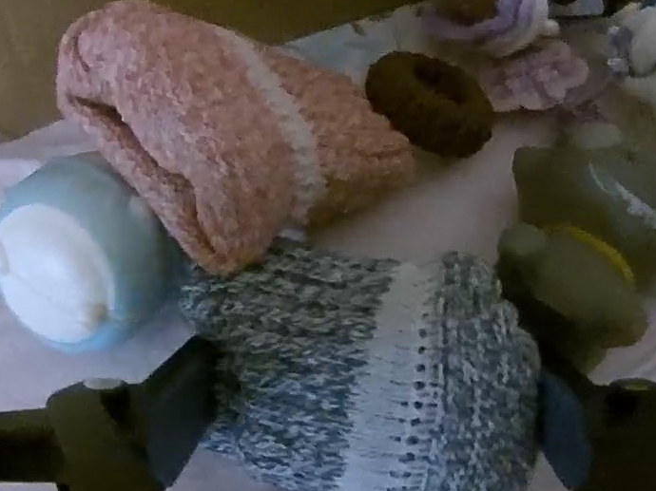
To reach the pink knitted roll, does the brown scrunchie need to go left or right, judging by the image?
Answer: Left.
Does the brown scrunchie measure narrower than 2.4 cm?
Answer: Nope.
